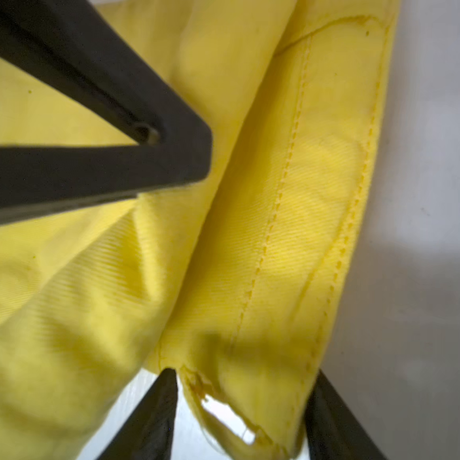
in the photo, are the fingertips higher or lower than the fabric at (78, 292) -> lower
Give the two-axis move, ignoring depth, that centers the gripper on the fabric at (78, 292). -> left: 53 mm, then up: 31 mm
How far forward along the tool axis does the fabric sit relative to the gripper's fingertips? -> around 9 mm
